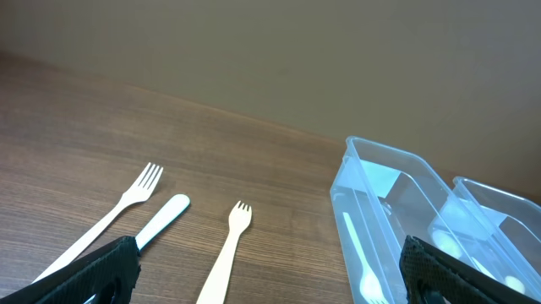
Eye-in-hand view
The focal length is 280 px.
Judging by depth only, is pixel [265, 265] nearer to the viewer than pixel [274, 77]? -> Yes.
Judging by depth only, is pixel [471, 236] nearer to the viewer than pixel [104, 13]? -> Yes.
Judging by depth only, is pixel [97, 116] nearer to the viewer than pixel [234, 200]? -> No.
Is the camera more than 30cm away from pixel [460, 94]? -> Yes.
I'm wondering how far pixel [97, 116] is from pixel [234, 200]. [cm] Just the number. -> 27.6
